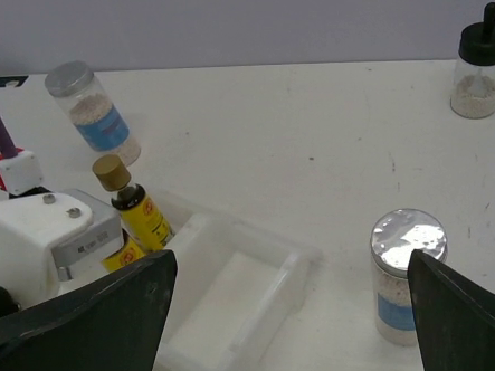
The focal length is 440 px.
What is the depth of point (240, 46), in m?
0.733
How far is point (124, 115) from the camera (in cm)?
72.3
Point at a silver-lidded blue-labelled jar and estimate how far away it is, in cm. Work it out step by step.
Position in the image: (74, 85)
Opposite edges: (59, 66), (131, 163)
Size in pixels = √((131 − 59)² + (163 − 66)²) = 121 px
True size ≈ 15.6 cm
Depth = focal length × true size ÷ size in pixels = 440 × 15.6 ÷ 121 = 56.7 cm
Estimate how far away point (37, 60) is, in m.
0.825
